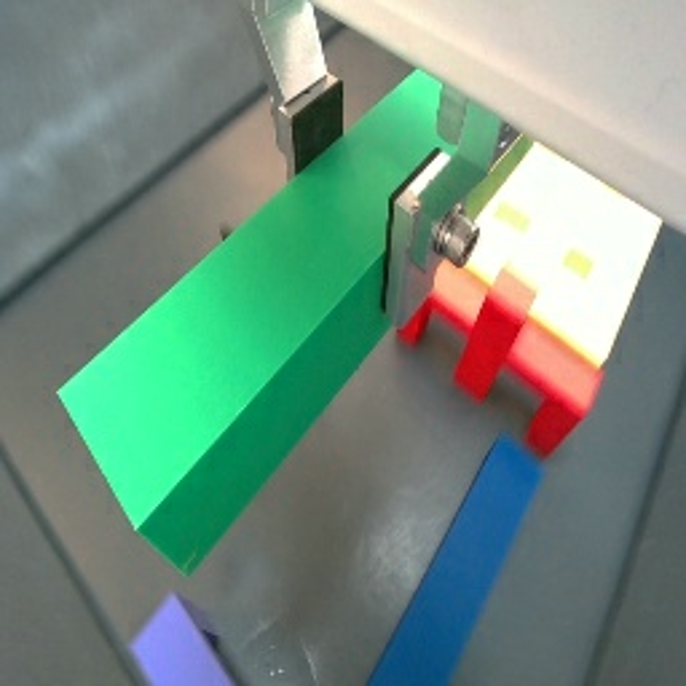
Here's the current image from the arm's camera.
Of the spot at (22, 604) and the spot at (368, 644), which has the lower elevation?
The spot at (368, 644).
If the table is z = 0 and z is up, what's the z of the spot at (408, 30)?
300 mm.
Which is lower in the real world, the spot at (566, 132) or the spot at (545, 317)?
The spot at (545, 317).
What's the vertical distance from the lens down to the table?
340 mm.
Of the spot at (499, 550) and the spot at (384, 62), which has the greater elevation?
The spot at (499, 550).
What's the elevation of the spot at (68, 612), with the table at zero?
16 mm.
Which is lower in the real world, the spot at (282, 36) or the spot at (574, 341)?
The spot at (574, 341).
